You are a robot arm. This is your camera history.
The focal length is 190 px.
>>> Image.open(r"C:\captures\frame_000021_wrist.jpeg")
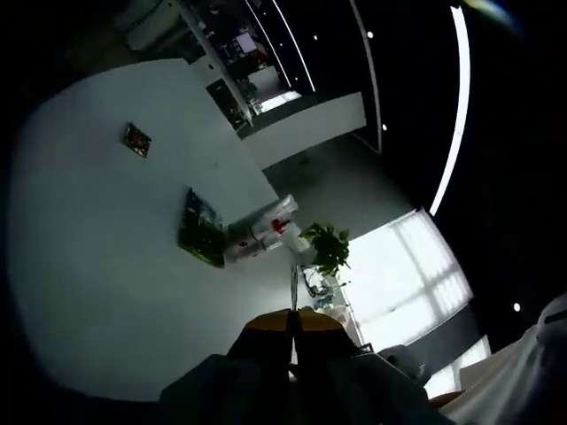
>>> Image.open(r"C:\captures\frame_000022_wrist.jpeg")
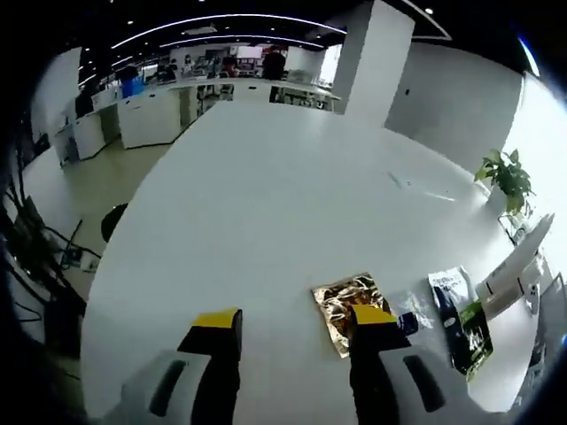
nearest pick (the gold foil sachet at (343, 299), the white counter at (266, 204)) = gold foil sachet
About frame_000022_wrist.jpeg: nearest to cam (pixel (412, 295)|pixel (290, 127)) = pixel (412, 295)
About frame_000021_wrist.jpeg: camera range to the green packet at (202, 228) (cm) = 33
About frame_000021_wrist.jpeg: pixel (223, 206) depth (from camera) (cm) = 47
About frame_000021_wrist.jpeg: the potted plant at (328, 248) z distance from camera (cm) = 120
